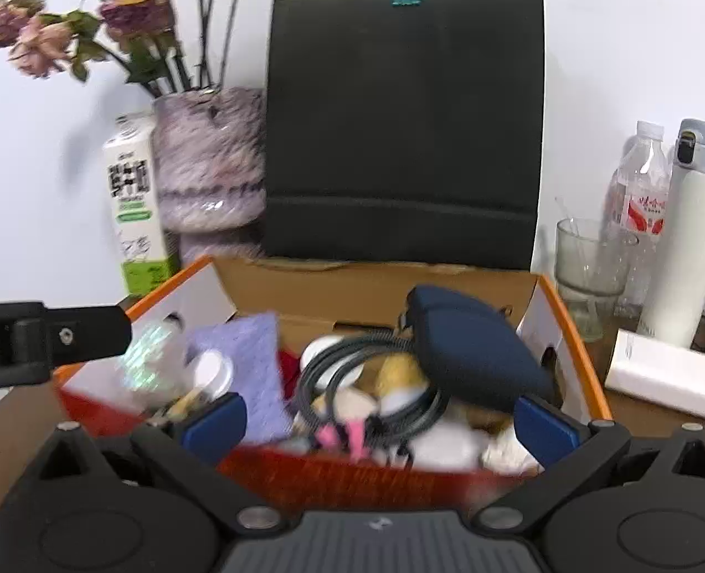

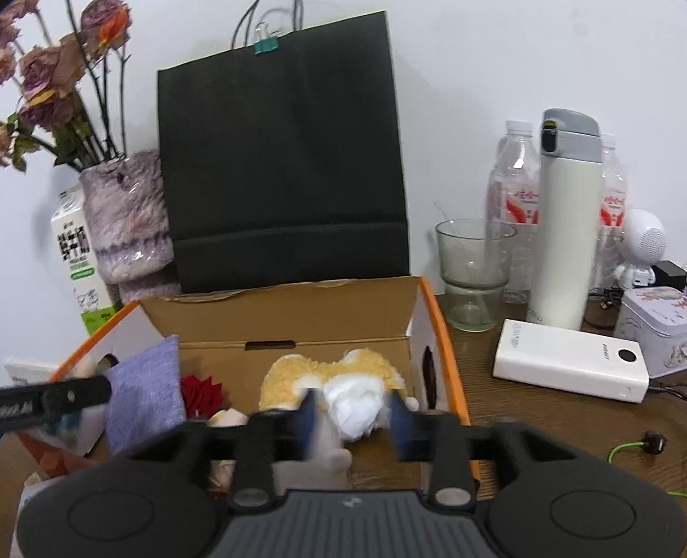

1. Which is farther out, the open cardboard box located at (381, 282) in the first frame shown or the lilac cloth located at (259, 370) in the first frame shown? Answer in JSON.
{"answer": "open cardboard box"}
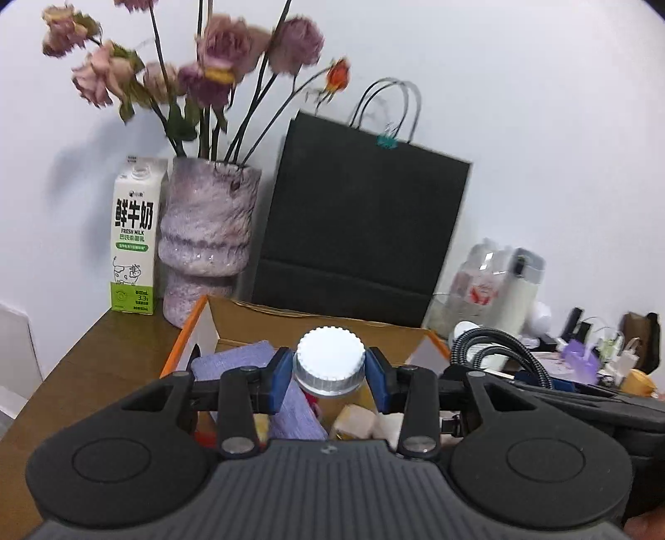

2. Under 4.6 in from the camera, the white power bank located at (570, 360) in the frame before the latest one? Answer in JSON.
{"answer": false}
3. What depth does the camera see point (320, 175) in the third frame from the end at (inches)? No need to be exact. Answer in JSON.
{"answer_in": 15}
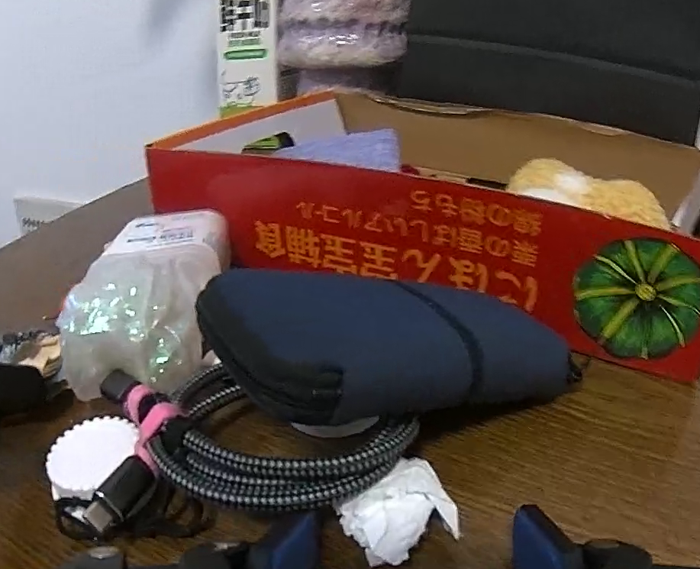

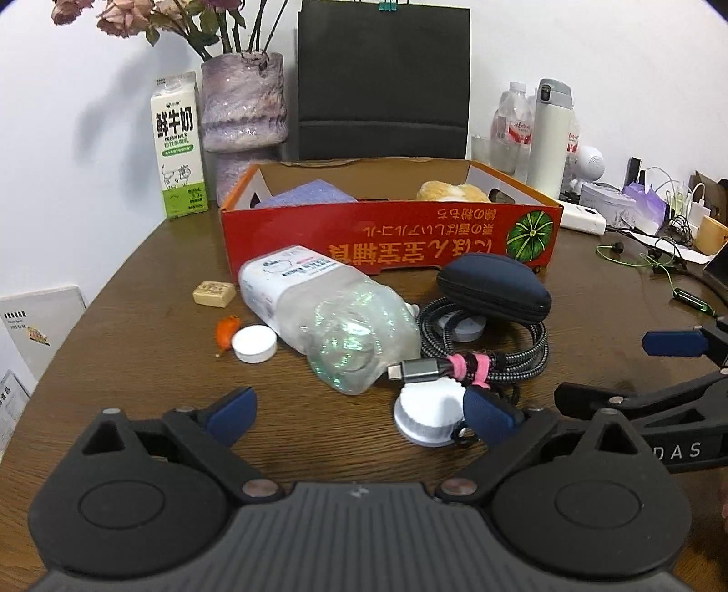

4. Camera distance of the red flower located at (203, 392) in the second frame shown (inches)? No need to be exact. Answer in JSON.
{"answer_in": 10}
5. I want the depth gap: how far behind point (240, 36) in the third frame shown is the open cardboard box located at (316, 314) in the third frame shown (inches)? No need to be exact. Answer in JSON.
{"answer_in": 8}
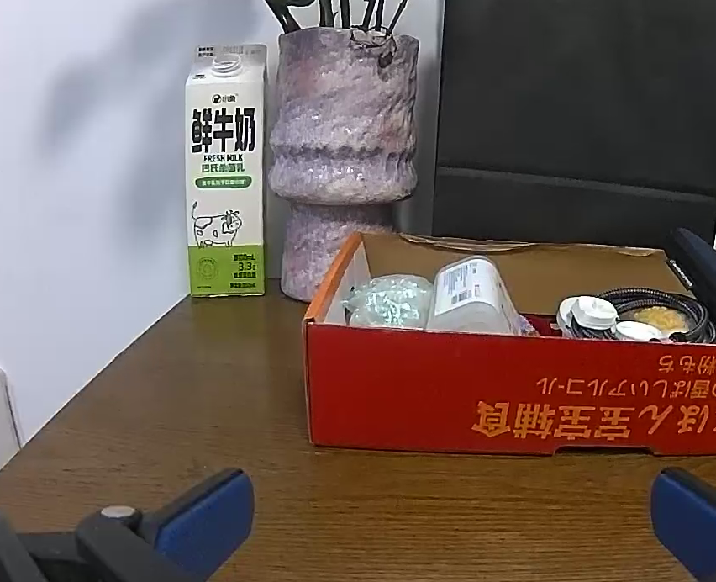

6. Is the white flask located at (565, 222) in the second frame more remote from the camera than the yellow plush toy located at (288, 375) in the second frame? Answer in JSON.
{"answer": true}
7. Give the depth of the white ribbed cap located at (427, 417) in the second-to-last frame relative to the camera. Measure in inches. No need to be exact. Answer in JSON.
{"answer_in": 6}
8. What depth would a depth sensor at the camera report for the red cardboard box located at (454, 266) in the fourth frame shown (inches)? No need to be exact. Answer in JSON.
{"answer_in": 10}
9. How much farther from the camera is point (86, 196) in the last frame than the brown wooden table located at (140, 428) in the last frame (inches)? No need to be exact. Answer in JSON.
{"answer_in": 13}
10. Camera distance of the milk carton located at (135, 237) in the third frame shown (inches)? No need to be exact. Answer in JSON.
{"answer_in": 15}
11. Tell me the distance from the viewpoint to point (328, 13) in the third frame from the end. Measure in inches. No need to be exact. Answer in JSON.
{"answer_in": 19}
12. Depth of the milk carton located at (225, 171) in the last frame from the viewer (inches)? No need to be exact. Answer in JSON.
{"answer_in": 22}
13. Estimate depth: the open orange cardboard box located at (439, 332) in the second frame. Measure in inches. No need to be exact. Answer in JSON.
{"answer_in": 9}
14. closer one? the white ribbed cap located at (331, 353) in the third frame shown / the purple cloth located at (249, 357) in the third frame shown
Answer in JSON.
{"answer": "white ribbed cap"}
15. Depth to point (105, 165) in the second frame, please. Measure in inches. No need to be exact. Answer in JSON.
{"answer_in": 12}
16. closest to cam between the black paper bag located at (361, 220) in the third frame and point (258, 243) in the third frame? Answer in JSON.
{"answer": "black paper bag located at (361, 220) in the third frame"}
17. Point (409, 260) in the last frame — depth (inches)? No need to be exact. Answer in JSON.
{"answer_in": 21}
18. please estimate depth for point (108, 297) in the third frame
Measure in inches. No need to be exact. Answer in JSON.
{"answer_in": 19}
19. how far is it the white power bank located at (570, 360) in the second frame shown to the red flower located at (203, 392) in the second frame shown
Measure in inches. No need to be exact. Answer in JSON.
{"answer_in": 12}
